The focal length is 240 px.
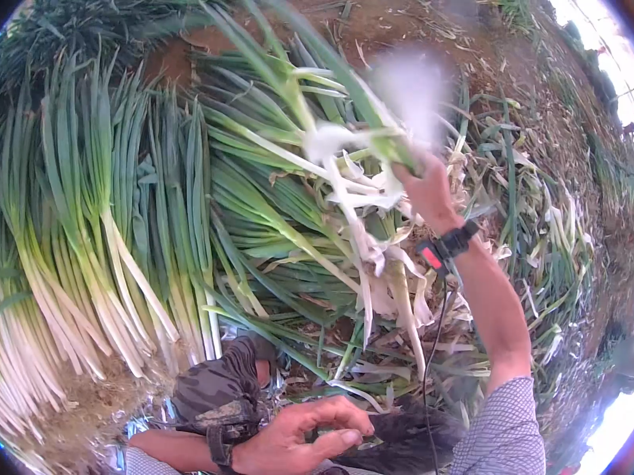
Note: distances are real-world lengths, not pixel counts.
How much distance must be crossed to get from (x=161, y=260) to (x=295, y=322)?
421mm

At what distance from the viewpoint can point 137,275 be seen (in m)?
0.467

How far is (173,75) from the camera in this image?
61.5 centimetres

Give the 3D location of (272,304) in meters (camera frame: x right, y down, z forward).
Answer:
(-0.127, 0.192, 0.670)

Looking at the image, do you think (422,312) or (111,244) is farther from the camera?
(422,312)

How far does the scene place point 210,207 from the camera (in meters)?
0.622

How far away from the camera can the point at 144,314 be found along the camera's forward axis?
0.497 m

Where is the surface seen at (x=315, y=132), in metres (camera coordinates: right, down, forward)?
(-0.002, -0.203, 0.443)

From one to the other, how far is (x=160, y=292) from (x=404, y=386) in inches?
29.84

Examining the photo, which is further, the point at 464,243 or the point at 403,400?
the point at 403,400

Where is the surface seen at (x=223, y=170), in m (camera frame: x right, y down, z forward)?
(-0.258, -0.185, 0.621)

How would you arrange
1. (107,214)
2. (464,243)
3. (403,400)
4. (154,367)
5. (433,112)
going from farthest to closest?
(433,112)
(403,400)
(154,367)
(107,214)
(464,243)

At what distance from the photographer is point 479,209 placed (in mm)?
666

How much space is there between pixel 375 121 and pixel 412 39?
3.097ft

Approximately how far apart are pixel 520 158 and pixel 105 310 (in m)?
1.479

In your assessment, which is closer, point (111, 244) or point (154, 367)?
point (111, 244)

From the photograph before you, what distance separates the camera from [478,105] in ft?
2.511

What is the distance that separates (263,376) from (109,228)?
1.857ft

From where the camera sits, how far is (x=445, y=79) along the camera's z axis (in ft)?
2.566

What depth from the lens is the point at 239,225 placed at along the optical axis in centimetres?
62.2

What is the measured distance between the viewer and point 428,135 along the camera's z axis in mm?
703

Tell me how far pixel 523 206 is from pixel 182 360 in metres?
1.330

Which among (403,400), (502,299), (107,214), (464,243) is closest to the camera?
(502,299)
